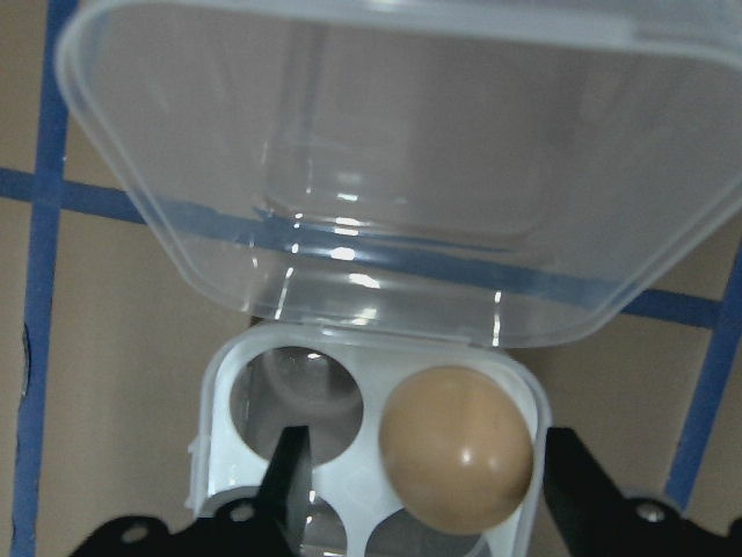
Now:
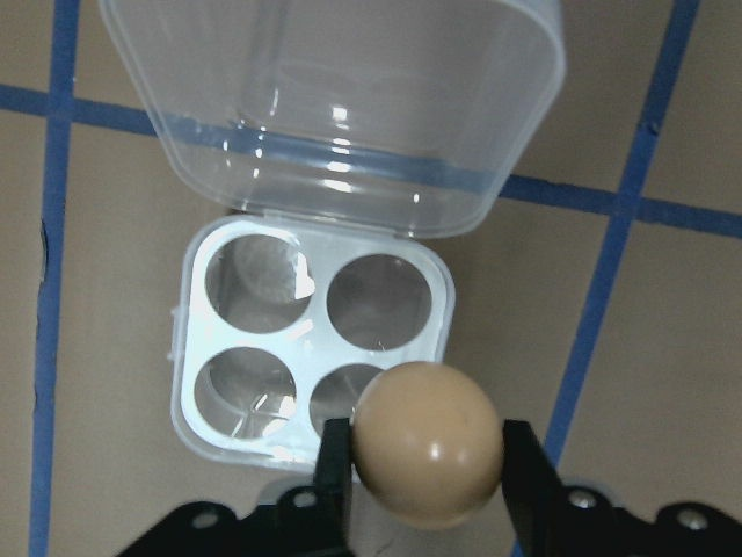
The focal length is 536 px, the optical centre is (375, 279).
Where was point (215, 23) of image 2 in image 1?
[240, 94]
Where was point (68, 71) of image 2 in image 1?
[59, 148]
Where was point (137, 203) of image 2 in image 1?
[140, 306]
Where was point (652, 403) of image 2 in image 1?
out of view
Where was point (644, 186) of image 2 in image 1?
out of view
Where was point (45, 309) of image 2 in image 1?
[26, 428]
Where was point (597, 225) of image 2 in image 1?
[697, 338]
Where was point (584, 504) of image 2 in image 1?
on the gripper
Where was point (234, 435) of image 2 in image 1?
out of view
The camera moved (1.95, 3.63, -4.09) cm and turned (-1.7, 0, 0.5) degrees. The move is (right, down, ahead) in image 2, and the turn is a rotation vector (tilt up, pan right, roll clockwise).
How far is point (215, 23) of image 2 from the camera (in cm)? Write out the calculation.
Same point in image 1: (240, 94)
Lens distortion: small
Without the rotation = (240, 94) rotated by (1.7, 0, -0.5) degrees = (237, 77)
Disparity in y = 77 − 23 = 54 px
Pixels from centre = 77 − 279 = -202 px
Depth = (focal length × move down − pixels from centre × move ahead) / disparity = (536 × 3.63 − (-202) × (-4.09)) / 54 = (1945.68 − 826.18) / 54 = 1119.5 / 54 = 20.7 cm
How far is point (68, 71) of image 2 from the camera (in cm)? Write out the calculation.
Same point in image 1: (59, 148)
Lens distortion: small
Without the rotation = (59, 148) rotated by (1.7, 0, -0.5) degrees = (55, 134)
Disparity in y = 134 − 71 = 63 px
Pixels from centre = 134 − 279 = -145 px
Depth = (focal length × move down − pixels from centre × move ahead) / disparity = (536 × 3.63 − (-145) × (-4.09)) / 63 = (1945.68 − 593.05) / 63 = 1352.63 / 63 = 21.5 cm
